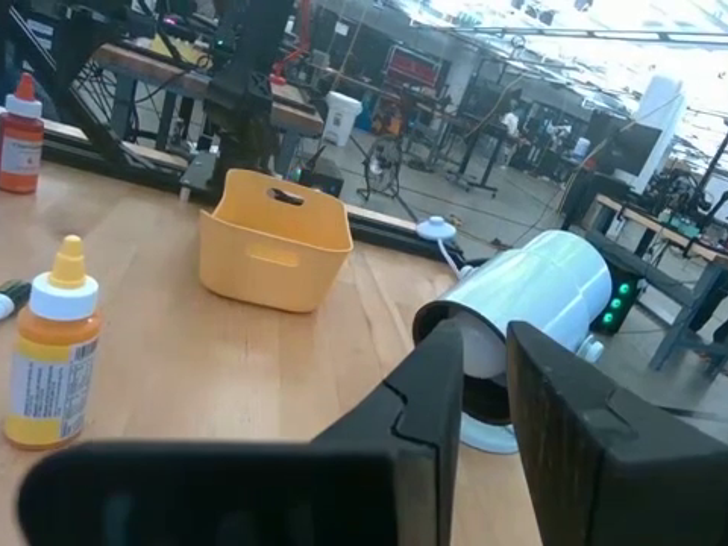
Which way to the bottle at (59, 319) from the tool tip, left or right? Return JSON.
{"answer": "left"}
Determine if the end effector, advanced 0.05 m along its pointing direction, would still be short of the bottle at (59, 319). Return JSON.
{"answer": true}
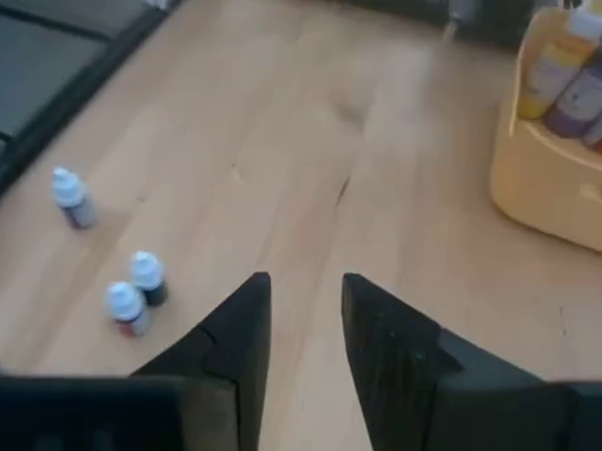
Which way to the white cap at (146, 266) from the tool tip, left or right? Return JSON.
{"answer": "left"}
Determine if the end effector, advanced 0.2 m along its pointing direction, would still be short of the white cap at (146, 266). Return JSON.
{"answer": false}
